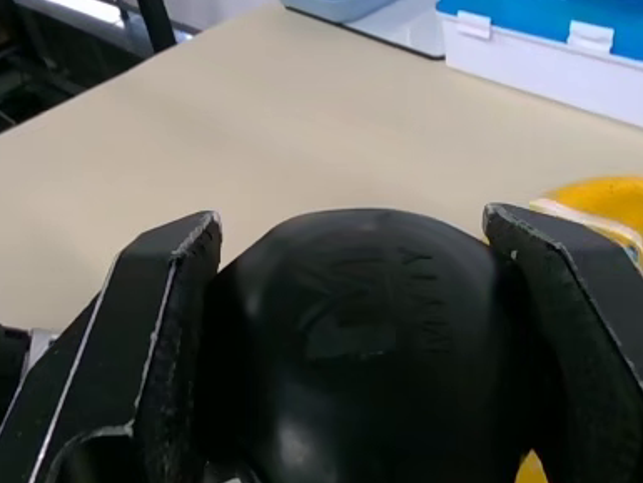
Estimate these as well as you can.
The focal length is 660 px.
Tell me: the spot at (x=122, y=348) or the spot at (x=177, y=66), which is nearer the camera? Reply in plain English.
That's the spot at (x=122, y=348).
Tell me: the spot at (x=521, y=7) or the spot at (x=458, y=463), which is nearer the camera? Reply in plain English.
That's the spot at (x=458, y=463).
What is the depth value of the spot at (x=314, y=398)? Reply in plain English.
Looks like 6.9 cm.
Let me know whether the spot at (x=490, y=299) is farther from the camera than 4 cm. Reply YES or NO.
YES
What's the camera's distance to the spot at (x=485, y=335)? Reply in plain English.
Its depth is about 7.5 cm.
